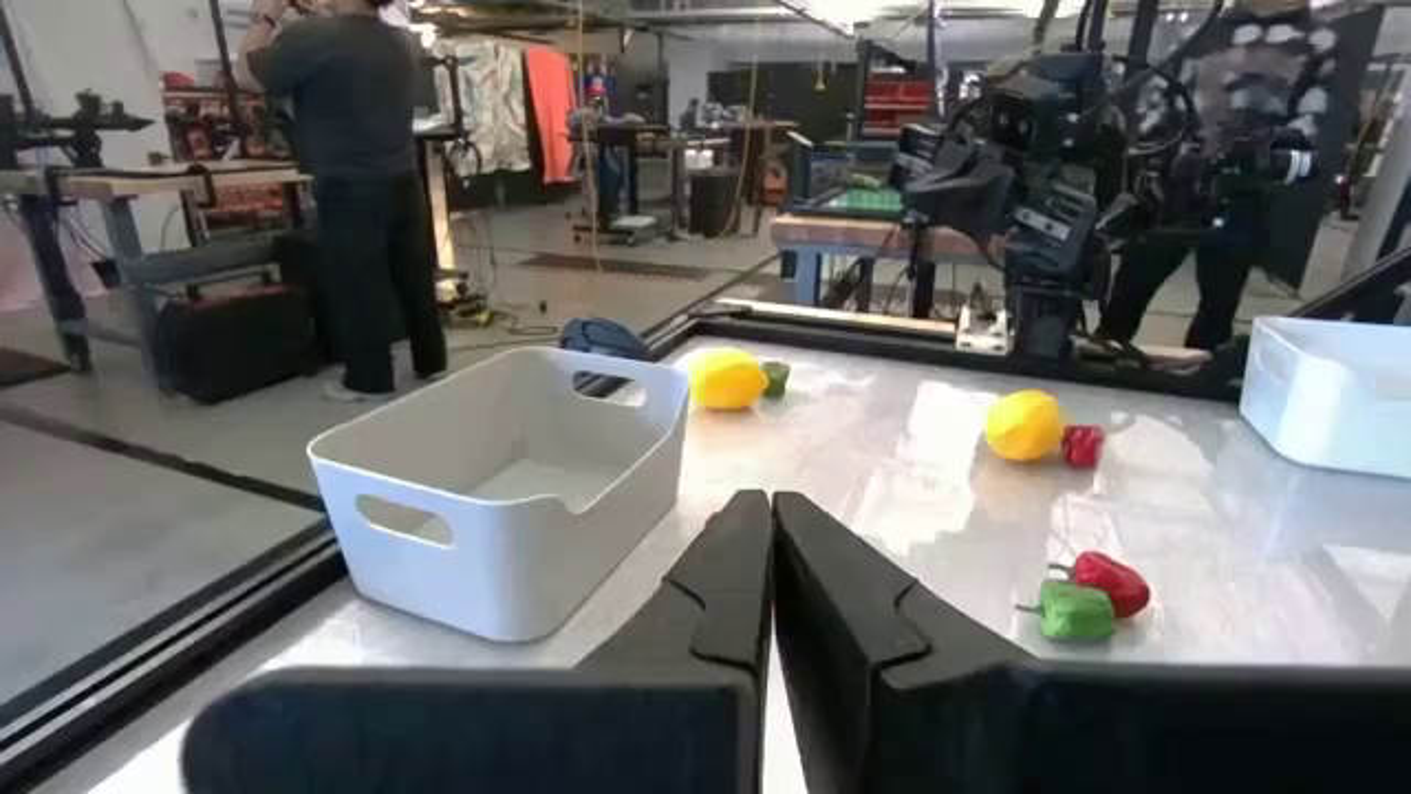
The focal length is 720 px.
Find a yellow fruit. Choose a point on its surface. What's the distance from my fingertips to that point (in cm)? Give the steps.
Where the fingertips would meet: pixel (776, 528), depth ~ 11.0 cm
Yellow fruit: pixel (1026, 422), depth ~ 50.1 cm
Ahead = object depth - fingertip depth = 50.1 - 11.0 = 39.1 cm
Right of the fingertips ~ 21.2 cm
Down from the fingertips ~ -0.6 cm
Total distance = sqrt(ahead**2 + right**2 + down**2) = sqrt(39.1**2 + 21.2**2 + (-0.6)**2) = 44.5 cm
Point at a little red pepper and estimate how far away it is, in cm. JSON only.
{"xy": [1094, 572], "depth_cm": 35.8}
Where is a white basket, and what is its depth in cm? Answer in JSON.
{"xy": [532, 470], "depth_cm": 49.2}
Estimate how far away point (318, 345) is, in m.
3.141
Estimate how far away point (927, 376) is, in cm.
68.8
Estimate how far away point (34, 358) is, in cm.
312.7
